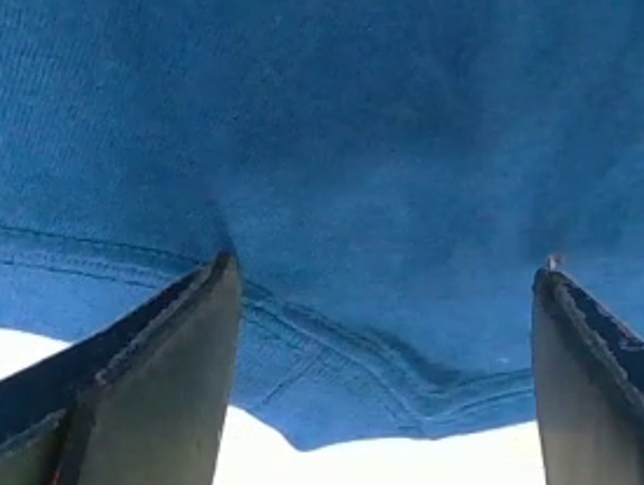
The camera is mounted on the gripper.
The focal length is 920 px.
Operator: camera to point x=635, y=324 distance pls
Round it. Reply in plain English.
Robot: From where the picture was taken, point x=635, y=324 is about 19 centimeters away.
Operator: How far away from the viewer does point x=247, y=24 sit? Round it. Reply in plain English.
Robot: Point x=247, y=24 sits 13 centimeters from the camera.
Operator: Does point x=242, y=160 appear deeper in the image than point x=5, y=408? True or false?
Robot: True.
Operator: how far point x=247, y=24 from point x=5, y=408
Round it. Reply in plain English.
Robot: The distance separating point x=247, y=24 and point x=5, y=408 is roughly 6 centimeters.
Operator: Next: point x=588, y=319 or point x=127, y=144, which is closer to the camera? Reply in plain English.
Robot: Between point x=588, y=319 and point x=127, y=144, the lens is nearest to point x=588, y=319.
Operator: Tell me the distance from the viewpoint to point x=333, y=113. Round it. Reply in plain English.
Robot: The z-distance from the camera to point x=333, y=113 is 14 centimeters.
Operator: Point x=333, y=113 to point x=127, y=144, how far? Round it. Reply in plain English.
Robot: The vector from point x=333, y=113 to point x=127, y=144 has a length of 3 centimeters.
